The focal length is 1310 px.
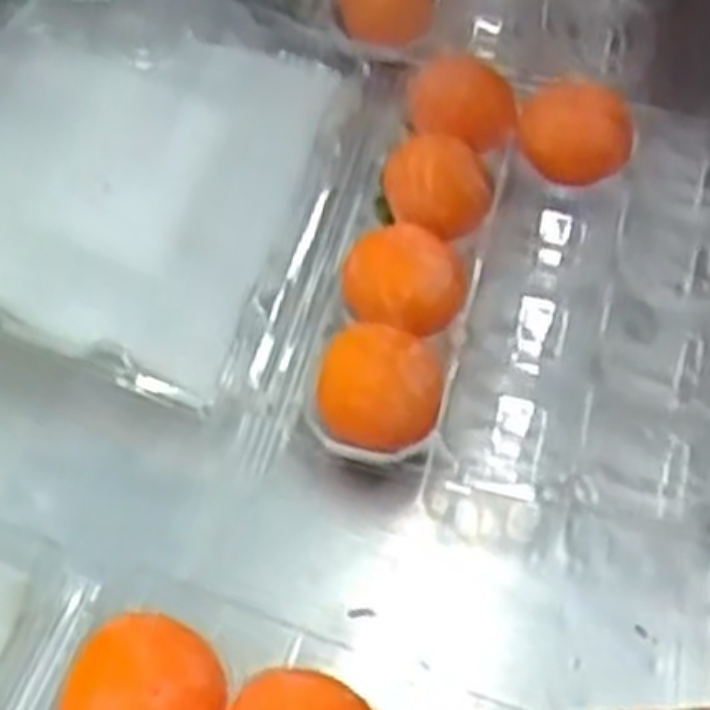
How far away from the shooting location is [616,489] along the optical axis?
513mm

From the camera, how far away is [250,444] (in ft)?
1.667

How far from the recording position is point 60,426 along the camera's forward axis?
53.3cm

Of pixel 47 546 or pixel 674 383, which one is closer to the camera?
pixel 47 546

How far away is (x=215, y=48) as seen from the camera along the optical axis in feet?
1.984

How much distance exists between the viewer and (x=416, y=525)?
512 mm

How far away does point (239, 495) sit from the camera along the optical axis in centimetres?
51.0

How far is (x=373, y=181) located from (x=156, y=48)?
117 millimetres

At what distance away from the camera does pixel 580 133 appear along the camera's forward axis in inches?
22.46

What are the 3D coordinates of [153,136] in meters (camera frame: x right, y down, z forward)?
(-0.087, -0.094, 0.557)

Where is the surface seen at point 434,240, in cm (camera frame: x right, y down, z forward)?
(3.2, -4.6, 52.6)

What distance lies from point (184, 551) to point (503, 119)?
23.5 centimetres

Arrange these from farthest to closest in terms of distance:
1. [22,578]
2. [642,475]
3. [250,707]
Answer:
1. [642,475]
2. [22,578]
3. [250,707]

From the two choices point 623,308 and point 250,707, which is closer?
point 250,707

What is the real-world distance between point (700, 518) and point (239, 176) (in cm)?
23.8

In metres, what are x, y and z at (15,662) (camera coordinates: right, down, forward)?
(-0.117, 0.106, 0.450)

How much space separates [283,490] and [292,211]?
132mm

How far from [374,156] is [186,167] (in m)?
0.085

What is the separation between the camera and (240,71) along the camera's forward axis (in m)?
0.602

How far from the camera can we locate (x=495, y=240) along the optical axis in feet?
1.937

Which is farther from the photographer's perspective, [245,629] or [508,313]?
[508,313]

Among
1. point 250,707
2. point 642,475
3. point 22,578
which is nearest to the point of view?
point 250,707

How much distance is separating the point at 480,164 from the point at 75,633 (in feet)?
0.854
